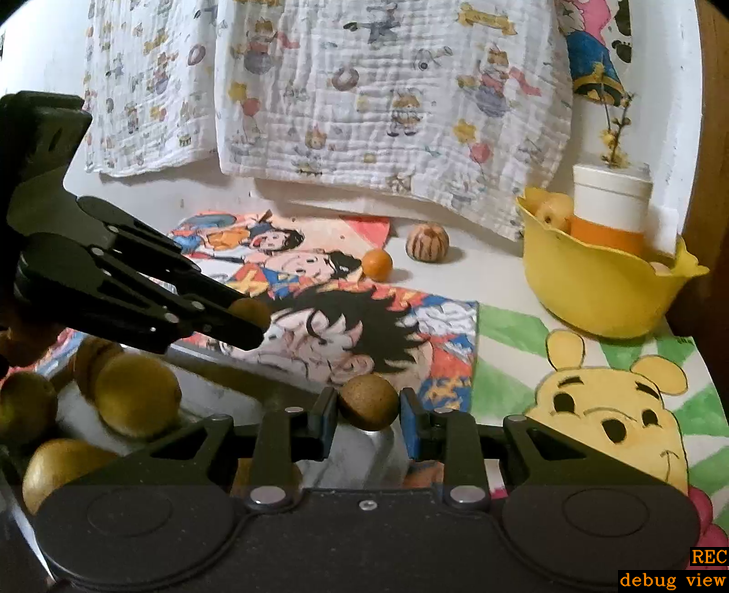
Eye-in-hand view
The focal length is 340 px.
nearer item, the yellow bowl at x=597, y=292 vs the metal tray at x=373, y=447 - The metal tray.
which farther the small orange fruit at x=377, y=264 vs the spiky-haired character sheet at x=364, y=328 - The small orange fruit.
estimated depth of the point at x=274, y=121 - 390 millimetres.
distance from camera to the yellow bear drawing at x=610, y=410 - 204 millimetres.
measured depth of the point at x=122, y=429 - 161 millimetres.
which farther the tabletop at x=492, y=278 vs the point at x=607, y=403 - The tabletop at x=492, y=278.
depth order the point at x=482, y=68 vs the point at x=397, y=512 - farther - The point at x=482, y=68.
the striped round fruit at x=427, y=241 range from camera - 389 millimetres.
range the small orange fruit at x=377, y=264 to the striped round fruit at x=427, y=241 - 75 millimetres.
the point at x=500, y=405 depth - 214 millimetres.
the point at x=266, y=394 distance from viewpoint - 221 millimetres.
